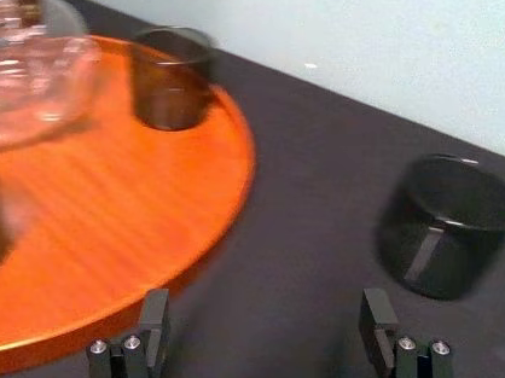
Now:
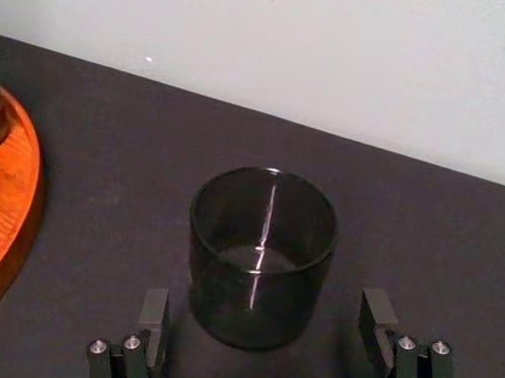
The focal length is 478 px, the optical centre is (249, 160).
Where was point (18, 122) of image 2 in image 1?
[219, 105]
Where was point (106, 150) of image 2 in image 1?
[286, 135]
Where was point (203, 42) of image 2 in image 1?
[366, 55]
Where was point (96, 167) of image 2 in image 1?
[280, 147]
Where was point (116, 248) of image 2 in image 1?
[310, 210]
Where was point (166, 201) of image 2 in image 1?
[342, 180]
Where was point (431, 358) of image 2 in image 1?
on the gripper
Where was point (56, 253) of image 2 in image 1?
[263, 207]
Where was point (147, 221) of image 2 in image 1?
[331, 194]
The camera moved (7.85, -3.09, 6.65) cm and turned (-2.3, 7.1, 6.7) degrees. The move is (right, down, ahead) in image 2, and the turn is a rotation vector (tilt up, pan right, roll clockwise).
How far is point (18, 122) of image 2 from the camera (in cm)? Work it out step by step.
In image 1: (219, 105)
Lens distortion: small
Corrected for the turn = (219, 105) rotated by (2.3, -7.1, -6.7) degrees = (151, 92)
Disparity in x = 151 - 18 = 133 px
Pixels from centre = 151 - 249 = -98 px
Depth = (focal length · move right - pixels from centre · move ahead) / disparity = (478 · 7.85 - (-98) · 6.65) / 133 = (3752.3 - (-651.7)) / 133 = 4404 / 133 = 33.1 cm
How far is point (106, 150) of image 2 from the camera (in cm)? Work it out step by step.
In image 1: (286, 135)
Lens distortion: small
Corrected for the turn = (286, 135) rotated by (2.3, -7.1, -6.7) degrees = (223, 115)
Disparity in x = 223 - 106 = 117 px
Pixels from centre = 223 - 249 = -26 px
Depth = (focal length · move right - pixels from centre · move ahead) / disparity = (478 · 7.85 - (-26) · 6.65) / 117 = (3752.3 - (-172.9)) / 117 = 3925.2 / 117 = 33.5 cm
